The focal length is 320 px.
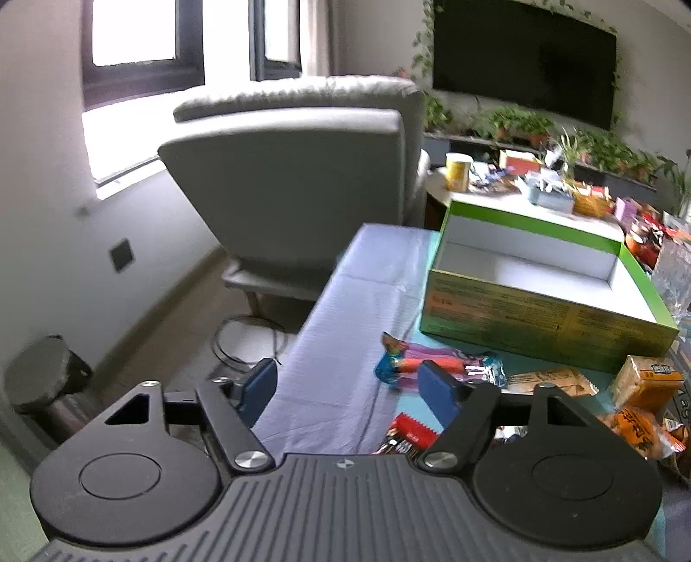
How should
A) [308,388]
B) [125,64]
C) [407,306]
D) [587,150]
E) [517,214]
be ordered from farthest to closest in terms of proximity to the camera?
[587,150] > [125,64] > [517,214] > [407,306] > [308,388]

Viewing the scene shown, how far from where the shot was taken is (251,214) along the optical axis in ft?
2.564

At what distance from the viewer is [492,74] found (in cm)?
191.6

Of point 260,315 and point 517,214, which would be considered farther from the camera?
point 260,315

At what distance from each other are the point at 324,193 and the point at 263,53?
1531 mm

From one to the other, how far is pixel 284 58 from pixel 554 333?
2.452 m

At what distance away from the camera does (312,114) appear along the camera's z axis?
1.767 ft

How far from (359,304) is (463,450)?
28.4cm

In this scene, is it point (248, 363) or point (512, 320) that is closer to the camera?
point (512, 320)

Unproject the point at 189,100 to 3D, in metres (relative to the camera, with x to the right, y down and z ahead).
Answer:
(-0.363, -0.443, 0.597)

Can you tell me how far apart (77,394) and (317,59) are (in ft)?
7.706

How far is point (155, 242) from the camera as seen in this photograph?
102.8cm

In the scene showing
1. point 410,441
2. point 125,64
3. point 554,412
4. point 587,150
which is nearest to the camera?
point 554,412

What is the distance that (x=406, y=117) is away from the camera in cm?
58.9

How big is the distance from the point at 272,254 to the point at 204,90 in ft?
1.674

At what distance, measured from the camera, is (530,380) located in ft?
0.763

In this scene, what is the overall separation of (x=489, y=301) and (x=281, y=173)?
52.2 cm

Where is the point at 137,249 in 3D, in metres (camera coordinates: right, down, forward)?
(-0.712, -0.143, 0.945)

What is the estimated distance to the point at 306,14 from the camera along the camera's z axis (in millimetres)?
1667

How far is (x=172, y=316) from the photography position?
3.758 feet

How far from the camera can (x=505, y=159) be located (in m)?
1.169

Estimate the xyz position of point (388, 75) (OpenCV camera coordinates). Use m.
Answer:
(0.347, -1.711, 2.157)

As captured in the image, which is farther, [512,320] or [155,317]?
[155,317]
